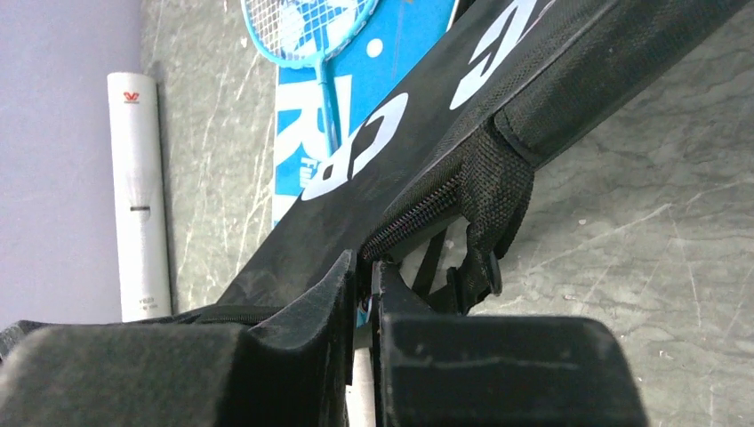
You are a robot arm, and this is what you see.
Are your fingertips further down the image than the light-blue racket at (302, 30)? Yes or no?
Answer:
yes
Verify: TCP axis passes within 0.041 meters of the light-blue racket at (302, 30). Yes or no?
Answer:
no
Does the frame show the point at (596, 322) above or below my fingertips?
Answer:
below
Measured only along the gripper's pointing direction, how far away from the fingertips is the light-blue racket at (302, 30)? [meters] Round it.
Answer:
about 0.30 meters
